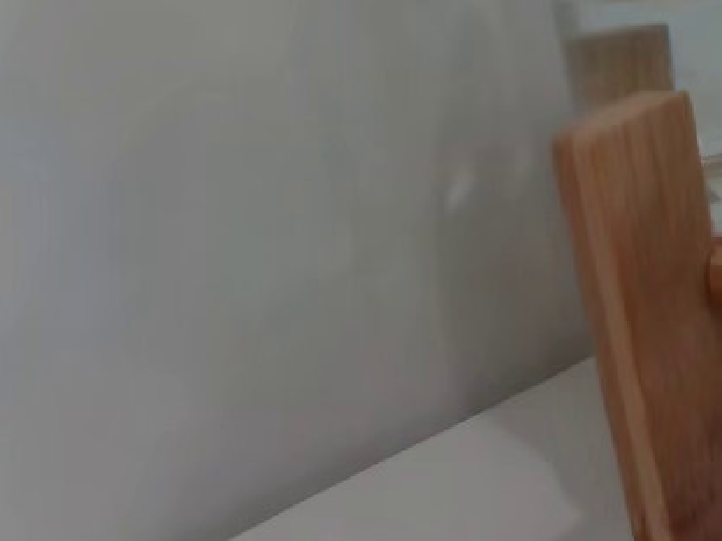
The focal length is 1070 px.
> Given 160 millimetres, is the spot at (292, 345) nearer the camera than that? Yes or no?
No.
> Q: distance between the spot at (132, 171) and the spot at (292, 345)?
About 88 millimetres.
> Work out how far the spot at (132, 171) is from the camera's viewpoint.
About 357 millimetres.
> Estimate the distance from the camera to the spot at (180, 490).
About 386 millimetres.
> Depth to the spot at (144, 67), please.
About 352 millimetres.
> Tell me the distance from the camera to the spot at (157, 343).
About 372 millimetres.
